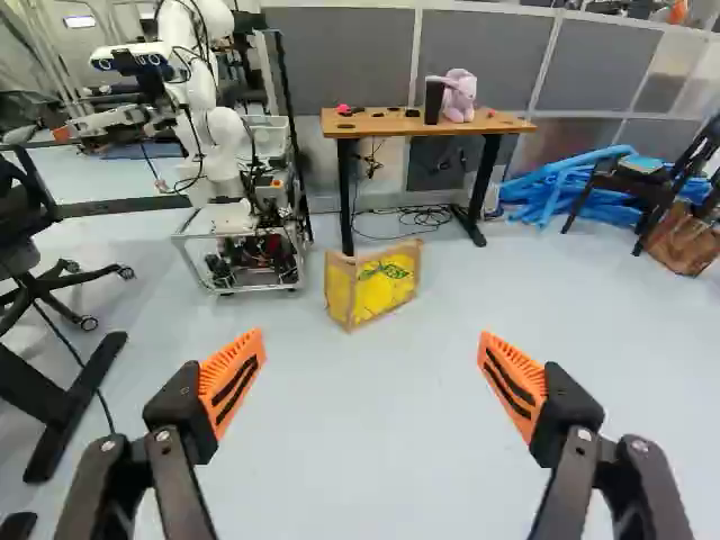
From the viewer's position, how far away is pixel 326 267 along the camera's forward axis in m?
1.20

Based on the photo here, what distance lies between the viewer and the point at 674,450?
0.86 metres

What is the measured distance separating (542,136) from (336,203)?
161.7 centimetres

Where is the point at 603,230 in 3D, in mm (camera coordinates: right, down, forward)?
(1663, -356, 1904)

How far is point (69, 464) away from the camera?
82.3 centimetres

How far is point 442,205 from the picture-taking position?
2.19m

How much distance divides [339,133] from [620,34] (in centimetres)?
203.0

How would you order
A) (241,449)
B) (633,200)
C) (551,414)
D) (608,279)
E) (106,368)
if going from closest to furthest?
(551,414) → (241,449) → (106,368) → (608,279) → (633,200)

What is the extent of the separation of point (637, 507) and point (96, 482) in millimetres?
180

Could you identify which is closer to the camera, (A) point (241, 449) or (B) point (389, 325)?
(A) point (241, 449)

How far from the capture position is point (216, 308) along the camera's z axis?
1345 millimetres

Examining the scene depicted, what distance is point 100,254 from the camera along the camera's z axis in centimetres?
169.3

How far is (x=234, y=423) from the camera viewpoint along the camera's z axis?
3.080ft

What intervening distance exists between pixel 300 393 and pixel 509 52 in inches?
87.73

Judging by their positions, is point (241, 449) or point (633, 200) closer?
point (241, 449)

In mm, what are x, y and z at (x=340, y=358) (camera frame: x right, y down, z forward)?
(-128, 332, 1141)

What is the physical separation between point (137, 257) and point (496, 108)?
2531 millimetres

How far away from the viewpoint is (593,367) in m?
1.10

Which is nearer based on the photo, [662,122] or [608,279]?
[608,279]

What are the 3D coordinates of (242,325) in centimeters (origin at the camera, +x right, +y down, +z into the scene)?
(-60.4, 21.6, 127.0)

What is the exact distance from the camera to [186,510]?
8.1 centimetres

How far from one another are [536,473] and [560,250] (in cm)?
138.5

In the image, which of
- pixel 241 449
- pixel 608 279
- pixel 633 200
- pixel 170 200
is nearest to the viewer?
pixel 241 449
